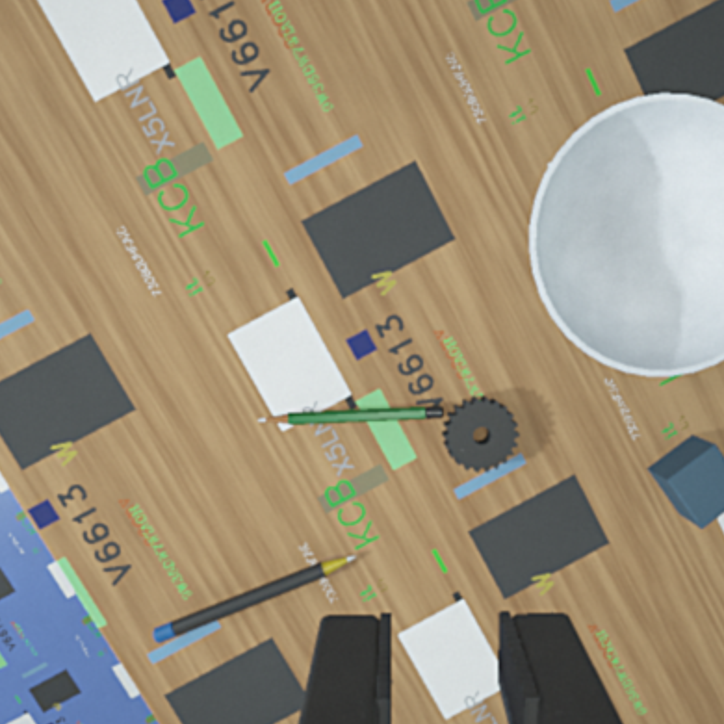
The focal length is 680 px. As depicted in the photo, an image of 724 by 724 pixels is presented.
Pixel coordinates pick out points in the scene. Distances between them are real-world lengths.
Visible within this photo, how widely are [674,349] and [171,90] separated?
0.299 meters

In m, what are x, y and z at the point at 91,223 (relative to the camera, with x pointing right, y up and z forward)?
(-0.142, 0.073, 0.368)

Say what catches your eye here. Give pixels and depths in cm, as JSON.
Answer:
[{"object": "bowl", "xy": [665, 234], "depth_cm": 36.7}, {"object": "block", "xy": [698, 481], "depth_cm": 35.5}, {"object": "pen", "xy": [247, 600], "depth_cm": 37.9}, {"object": "gear", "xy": [483, 448], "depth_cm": 36.9}, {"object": "pencil", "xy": [357, 414], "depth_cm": 37.2}]

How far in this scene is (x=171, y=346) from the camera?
375 millimetres

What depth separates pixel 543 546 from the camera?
38.7 cm

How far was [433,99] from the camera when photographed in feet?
1.192

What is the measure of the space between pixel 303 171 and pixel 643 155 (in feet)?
0.599

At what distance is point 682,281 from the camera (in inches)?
14.52

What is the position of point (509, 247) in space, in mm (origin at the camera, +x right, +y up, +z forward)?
(82, 63, 371)

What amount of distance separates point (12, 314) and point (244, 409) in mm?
131

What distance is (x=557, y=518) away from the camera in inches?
15.17

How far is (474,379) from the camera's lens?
0.377m

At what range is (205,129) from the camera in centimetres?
36.4

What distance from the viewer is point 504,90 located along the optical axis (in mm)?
363
